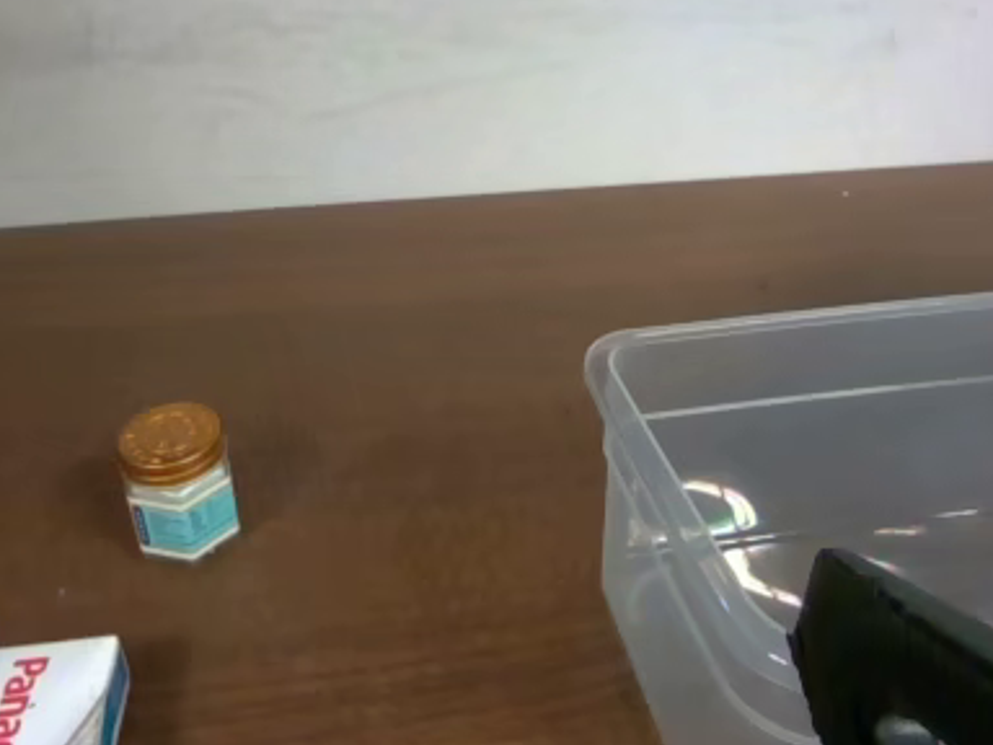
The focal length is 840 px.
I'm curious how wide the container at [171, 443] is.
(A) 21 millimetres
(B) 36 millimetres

(B) 36 millimetres

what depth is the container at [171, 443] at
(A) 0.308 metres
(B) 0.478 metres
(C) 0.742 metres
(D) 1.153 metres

(A) 0.308 metres

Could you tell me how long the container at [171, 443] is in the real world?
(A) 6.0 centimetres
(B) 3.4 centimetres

(A) 6.0 centimetres

